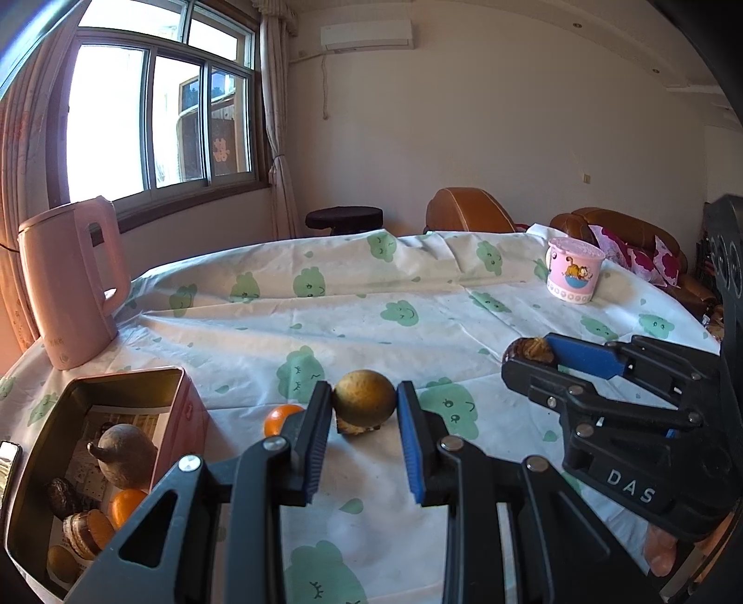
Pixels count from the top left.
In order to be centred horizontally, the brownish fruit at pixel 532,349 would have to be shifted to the left.
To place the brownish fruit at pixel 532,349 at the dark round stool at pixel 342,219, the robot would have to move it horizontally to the left in the image.
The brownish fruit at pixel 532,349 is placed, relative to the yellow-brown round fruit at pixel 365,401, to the right in this shot.
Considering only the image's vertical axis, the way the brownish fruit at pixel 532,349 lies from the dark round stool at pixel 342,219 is down.
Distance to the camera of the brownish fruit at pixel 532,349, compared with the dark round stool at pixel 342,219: closer.
